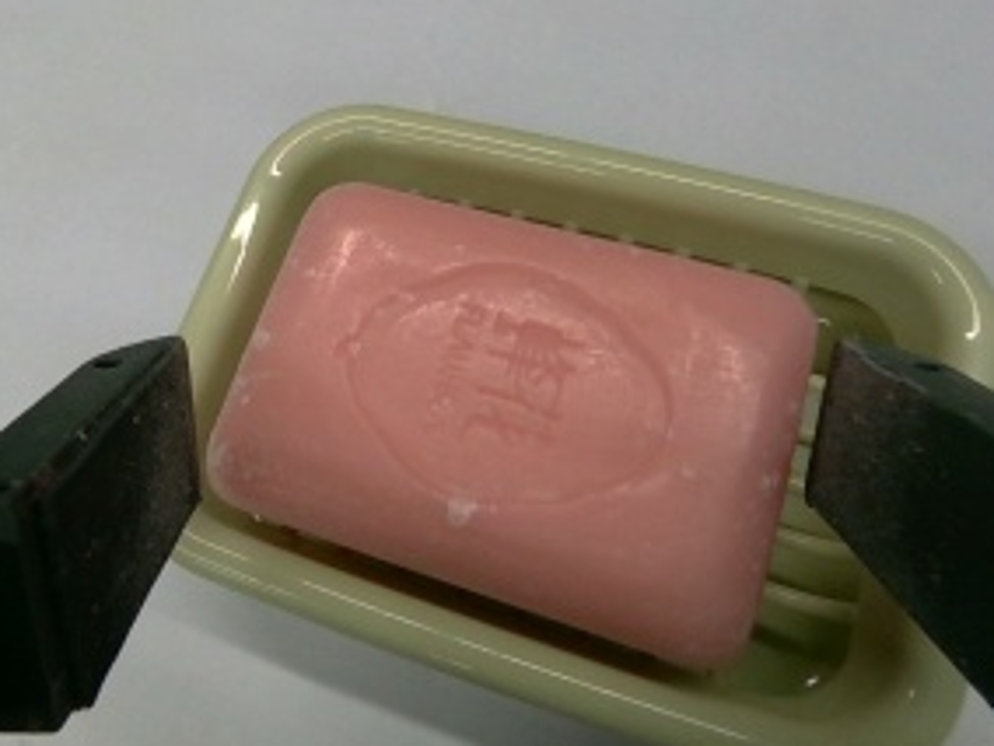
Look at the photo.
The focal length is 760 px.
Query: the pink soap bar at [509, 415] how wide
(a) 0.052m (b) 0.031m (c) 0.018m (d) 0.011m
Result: a
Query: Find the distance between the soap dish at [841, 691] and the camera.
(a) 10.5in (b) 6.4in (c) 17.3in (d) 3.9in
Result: d
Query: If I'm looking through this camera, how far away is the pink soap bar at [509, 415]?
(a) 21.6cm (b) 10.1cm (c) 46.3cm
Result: b
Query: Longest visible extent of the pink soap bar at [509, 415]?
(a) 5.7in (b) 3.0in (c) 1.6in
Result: b
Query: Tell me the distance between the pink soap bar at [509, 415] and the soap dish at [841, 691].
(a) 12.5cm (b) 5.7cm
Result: b
